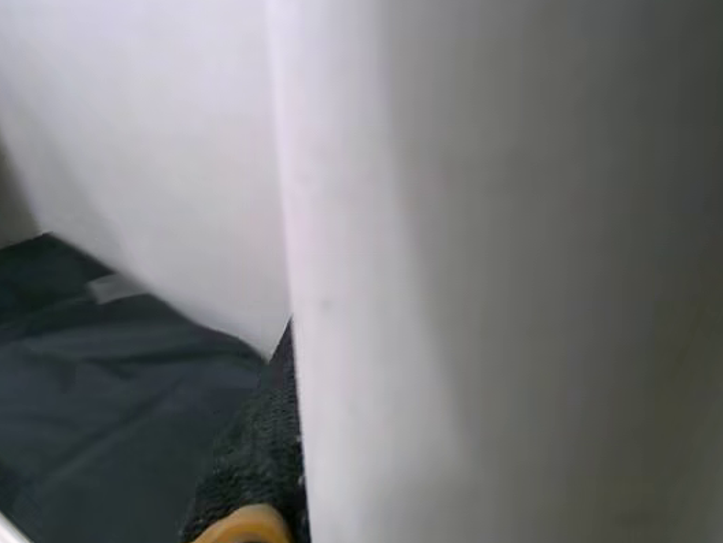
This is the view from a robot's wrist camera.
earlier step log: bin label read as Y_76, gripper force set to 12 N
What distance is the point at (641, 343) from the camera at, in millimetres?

44

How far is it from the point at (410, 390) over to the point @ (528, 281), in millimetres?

15

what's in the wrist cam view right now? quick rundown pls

A smooth pale surface, white to grey, fills most of the frame, with a vertical edge left of centre and its right side in shadow. At the lower left there's dark, creased material, next to a dark rough-textured piece. Part of a rounded orange-yellow object pokes in at the bottom edge.

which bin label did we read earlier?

The bin label read earlier was Y_76.

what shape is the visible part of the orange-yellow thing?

It's a rounded, curved arch, cut off by the bottom of the frame.

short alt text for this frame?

Close-up of pale surface beside dark material

